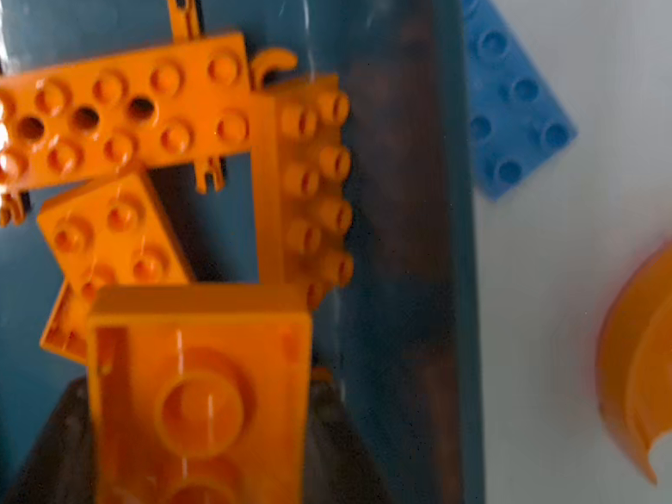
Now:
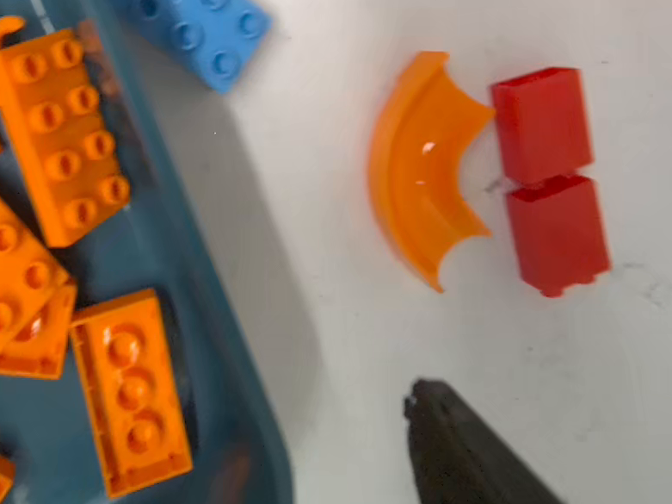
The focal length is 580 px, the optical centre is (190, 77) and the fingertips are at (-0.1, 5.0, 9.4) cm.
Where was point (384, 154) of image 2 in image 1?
[638, 311]
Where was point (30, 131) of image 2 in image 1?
[282, 190]
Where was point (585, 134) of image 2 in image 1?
out of view
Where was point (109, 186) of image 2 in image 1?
[337, 264]
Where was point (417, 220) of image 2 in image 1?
[649, 390]
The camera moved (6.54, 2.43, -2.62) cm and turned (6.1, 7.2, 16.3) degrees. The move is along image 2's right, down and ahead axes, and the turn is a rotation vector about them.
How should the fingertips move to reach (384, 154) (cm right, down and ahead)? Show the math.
Match in image 1: (638, 311)
Lens distortion: small
Corrected for the turn = (638, 311) rotated by (-6.1, -7.2, -16.3) degrees = (597, 240)
Disparity in x = 597 - 384 = 213 px
Pixels from centre = 597 - 190 = 407 px
Depth = (focal length · move right - pixels from centre · move ahead) / disparity = (580 · 6.54 - 407 · (-2.62)) / 213 = (3793.2 - (-1066.34)) / 213 = 4859.54 / 213 = 22.8 cm
Right of the camera ≈ 7.6 cm
Down from the camera ≈ 2.8 cm
From the fingertips = (right, down, depth) - fingertips = (7.6, 2.8, 22.8) - (-0.1, 5.0, 9.4) = (7.7, -2.2, 13.4) cm
Between the fingers? no
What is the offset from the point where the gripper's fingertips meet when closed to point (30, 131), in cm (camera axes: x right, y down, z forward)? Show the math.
Match in image 1: (282, 190)
Lens distortion: small
Corrected for the turn = (282, 190) rotated by (-6.1, -7.2, -16.3) degrees = (248, 232)
Disparity in x = 248 - 30 = 218 px
Pixels from centre = 248 - 190 = 58 px
Depth = (focal length · move right - pixels from centre · move ahead) / disparity = (580 · 6.54 - 58 · (-2.62)) / 218 = (3793.2 - (-151.96)) / 218 = 3945.16 / 218 = 18.1 cm
Right of the camera = (x - centre x) · depth / focal length = (30 - 190) · 18.1 / 580 = -5.0 cm
Down from the camera = (y - centre y) · depth / focal length = (131 - 77) · 18.1 / 580 = 1.7 cm
From the fingertips = (right, down, depth) - fingertips = (-5.0, 1.7, 18.1) - (-0.1, 5.0, 9.4) = (-4.9, -3.3, 8.7) cm
Between the fingers? no
